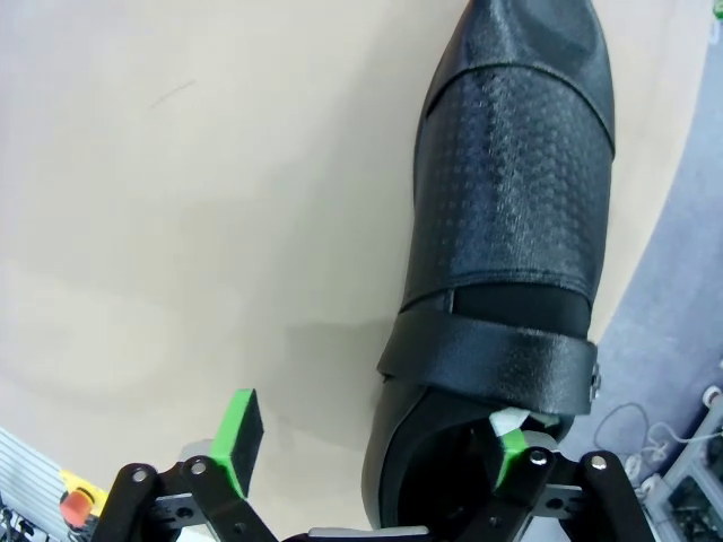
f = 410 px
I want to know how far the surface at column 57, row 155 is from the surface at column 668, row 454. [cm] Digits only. 214.4
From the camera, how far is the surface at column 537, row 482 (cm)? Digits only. 8.1
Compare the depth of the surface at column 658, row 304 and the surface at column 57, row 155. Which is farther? surface at column 658, row 304
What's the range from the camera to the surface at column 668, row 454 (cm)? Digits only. 136.1
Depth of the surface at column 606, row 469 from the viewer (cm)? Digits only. 8.1
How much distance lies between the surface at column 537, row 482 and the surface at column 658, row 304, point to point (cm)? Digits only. 146.3
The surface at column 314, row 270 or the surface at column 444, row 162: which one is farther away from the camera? surface at column 314, row 270
